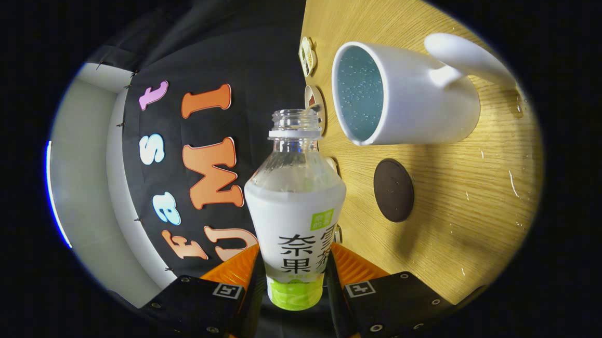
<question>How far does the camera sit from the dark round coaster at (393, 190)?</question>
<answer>Around 190 millimetres.</answer>
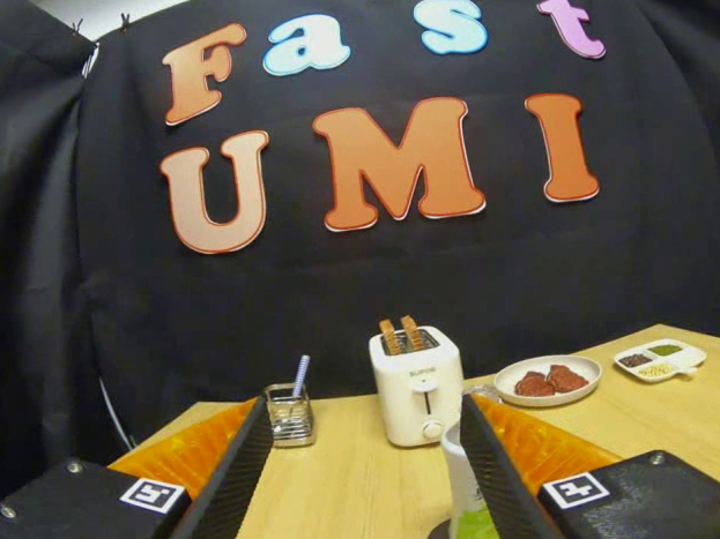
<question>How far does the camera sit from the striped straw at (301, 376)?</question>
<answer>Around 564 millimetres.</answer>
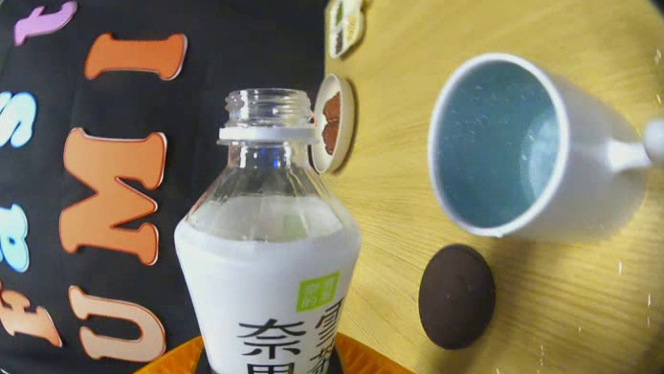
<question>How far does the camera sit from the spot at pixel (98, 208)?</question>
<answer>Around 561 millimetres.</answer>
